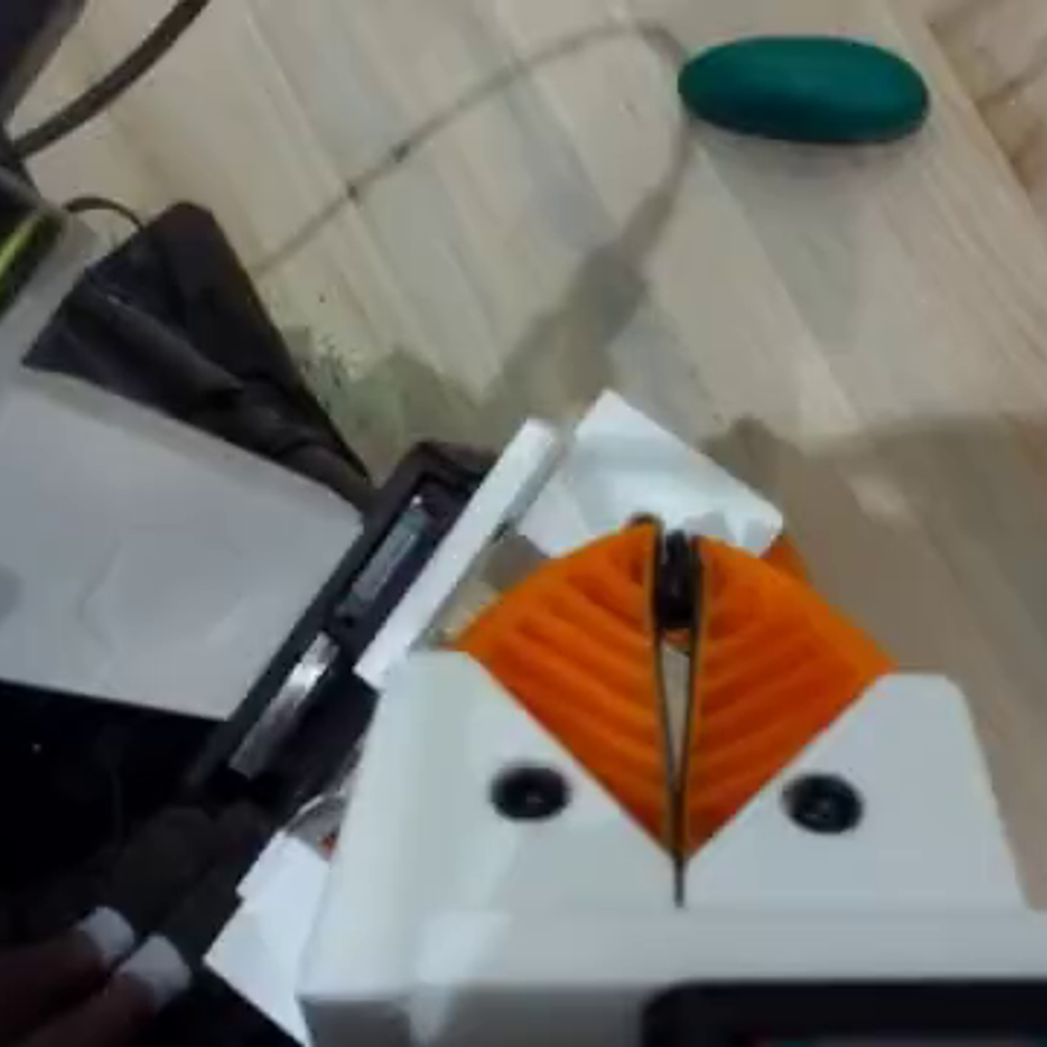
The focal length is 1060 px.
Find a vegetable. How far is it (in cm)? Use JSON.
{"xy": [804, 85], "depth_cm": 37.3}
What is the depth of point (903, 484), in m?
0.401
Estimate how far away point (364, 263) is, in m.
0.445
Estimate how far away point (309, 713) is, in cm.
25.0
